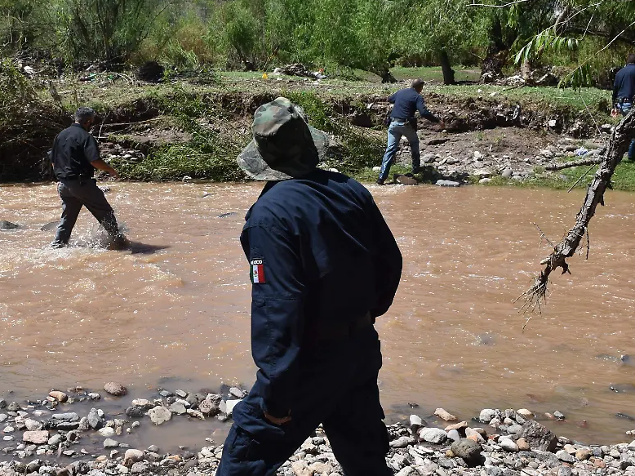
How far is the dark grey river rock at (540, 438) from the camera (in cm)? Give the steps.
Endpoints: (520, 425), (556, 447)
True span ≈ 23.5 cm
Span in pixels = √((556 - 520)² + (447 - 425)²) = 42 px
Focal length ≈ 790 px
Distance = focal length · true span / span in pixels = 790 · 23.5 / 42 = 442.0 cm
